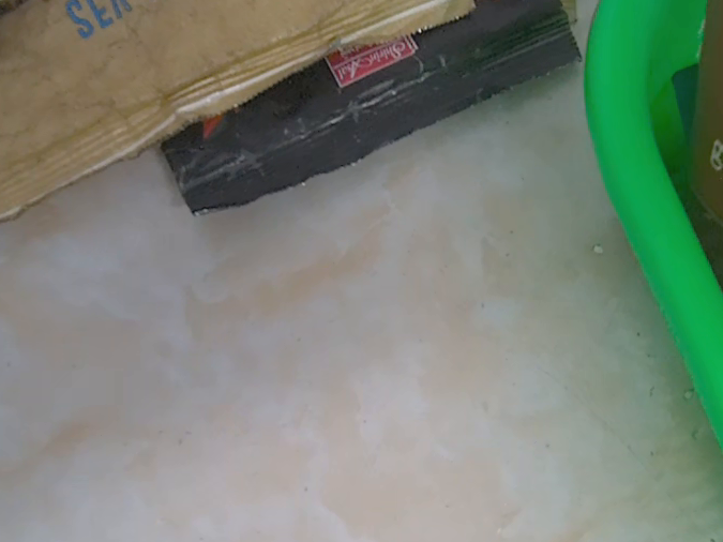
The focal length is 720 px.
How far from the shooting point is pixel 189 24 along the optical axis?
263mm

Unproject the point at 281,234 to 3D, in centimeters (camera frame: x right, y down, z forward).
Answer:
(-2.6, -1.1, 27.5)

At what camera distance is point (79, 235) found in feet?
0.906

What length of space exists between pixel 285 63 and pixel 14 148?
3.62 inches

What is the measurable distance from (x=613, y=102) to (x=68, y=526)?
21.6 centimetres

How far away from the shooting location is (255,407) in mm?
263

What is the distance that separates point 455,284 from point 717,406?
0.384ft

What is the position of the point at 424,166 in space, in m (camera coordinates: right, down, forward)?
(0.027, -0.036, 0.278)

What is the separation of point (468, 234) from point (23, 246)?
0.513 ft

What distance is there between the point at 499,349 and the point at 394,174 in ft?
0.242

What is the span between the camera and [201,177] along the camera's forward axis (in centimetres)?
26.7

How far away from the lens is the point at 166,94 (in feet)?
0.857

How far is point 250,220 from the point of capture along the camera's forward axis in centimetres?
27.6

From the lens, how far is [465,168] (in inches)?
10.93

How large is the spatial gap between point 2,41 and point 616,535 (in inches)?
10.43

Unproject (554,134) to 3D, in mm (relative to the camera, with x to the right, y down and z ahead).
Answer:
(78, -50, 279)

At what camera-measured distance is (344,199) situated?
276 mm

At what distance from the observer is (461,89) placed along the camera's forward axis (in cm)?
27.0
